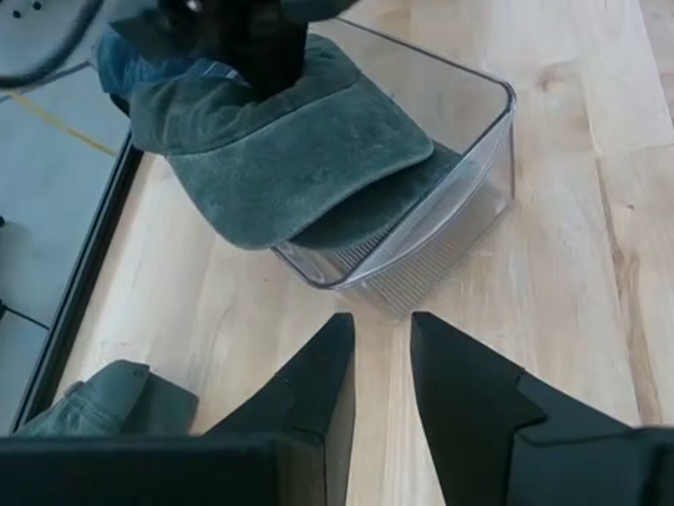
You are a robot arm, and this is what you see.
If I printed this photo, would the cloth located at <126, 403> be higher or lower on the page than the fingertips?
lower
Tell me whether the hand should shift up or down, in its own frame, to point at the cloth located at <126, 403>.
down
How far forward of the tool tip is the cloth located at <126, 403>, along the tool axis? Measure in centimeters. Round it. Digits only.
18
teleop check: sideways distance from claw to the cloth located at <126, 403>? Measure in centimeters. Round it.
16 left
